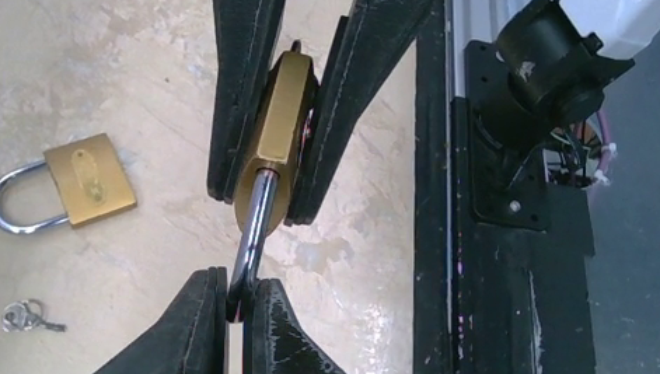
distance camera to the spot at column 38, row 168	44.8 centimeters
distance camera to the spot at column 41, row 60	49.2 centimeters
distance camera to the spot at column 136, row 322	41.7 centimeters
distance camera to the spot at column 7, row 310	39.5 centimeters
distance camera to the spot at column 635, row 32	43.1 centimeters
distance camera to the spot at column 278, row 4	13.7 centimeters
